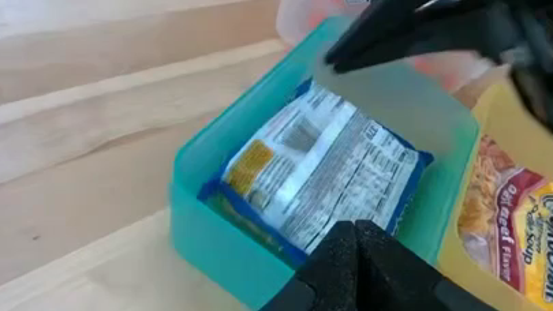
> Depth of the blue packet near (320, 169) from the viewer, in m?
0.25 m.
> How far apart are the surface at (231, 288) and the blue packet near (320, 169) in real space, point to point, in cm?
8 cm.
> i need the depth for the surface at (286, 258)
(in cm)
23 cm.
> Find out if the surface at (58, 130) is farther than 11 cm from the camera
Yes.
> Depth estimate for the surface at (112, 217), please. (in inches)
9 in.
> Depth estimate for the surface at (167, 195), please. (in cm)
26 cm.
